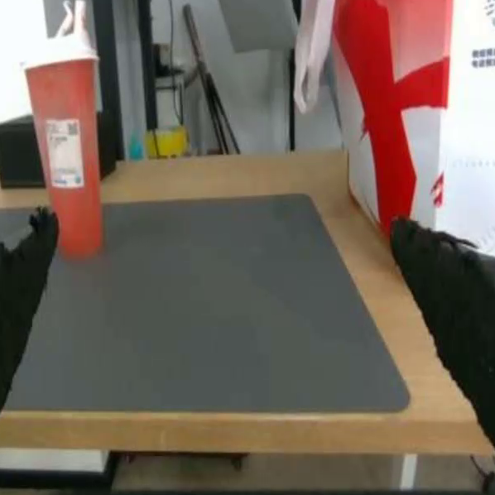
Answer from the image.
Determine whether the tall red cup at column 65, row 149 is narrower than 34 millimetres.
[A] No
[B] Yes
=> A
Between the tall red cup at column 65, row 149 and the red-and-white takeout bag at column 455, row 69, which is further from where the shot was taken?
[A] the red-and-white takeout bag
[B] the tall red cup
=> B
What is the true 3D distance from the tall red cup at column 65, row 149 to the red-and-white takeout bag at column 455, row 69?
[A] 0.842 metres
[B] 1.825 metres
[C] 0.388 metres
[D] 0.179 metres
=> C
